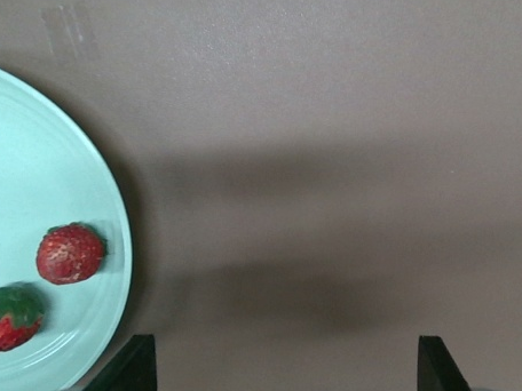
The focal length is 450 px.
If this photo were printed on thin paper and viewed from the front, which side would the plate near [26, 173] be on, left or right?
Left
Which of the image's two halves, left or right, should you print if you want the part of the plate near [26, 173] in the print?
Left
